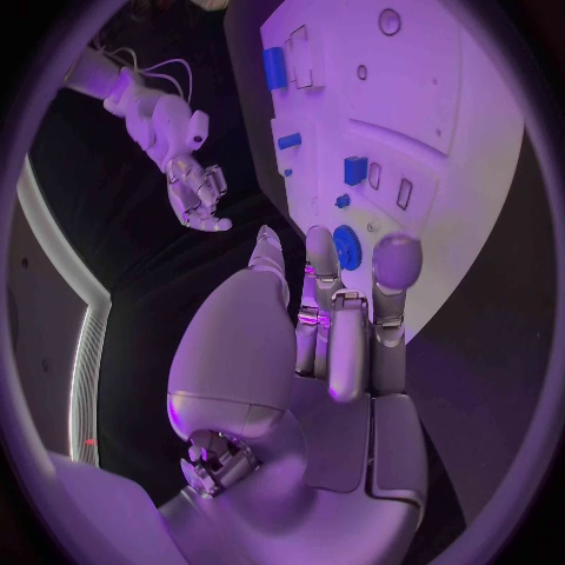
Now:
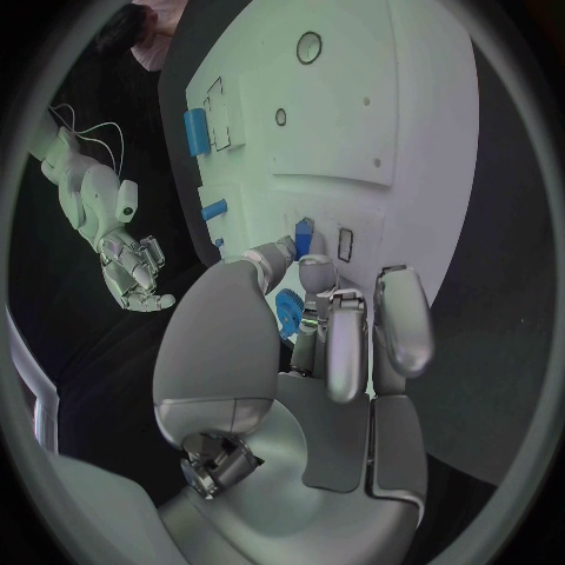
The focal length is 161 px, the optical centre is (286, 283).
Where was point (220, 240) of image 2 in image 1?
[289, 171]
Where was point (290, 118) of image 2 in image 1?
[370, 75]
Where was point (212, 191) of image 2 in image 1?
[286, 124]
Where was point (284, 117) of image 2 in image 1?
[365, 73]
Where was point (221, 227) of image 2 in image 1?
[292, 159]
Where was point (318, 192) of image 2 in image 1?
[388, 143]
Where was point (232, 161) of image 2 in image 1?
[310, 100]
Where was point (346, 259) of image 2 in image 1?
[403, 207]
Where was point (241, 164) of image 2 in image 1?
[320, 104]
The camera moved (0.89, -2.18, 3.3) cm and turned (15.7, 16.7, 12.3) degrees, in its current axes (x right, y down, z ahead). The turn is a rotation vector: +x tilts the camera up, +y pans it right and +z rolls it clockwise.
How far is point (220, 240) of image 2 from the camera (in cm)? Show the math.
Match in image 1: (289, 171)
Lens distortion: too large to triangulate
Depth by eye ≈ 28.6 cm
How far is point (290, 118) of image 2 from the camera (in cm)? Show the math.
Match in image 1: (370, 75)
Lens distortion: too large to triangulate
Depth by eye ≈ 10.3 cm
